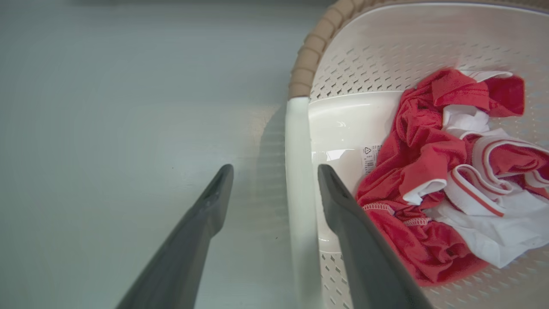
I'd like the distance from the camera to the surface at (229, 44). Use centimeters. It's 21.9 cm away.
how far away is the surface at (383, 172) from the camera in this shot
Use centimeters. 20.7 cm from the camera.
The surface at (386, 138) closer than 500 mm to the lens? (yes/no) yes
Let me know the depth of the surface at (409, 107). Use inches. Its depth is about 8.4 in.
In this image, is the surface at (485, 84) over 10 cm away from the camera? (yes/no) yes
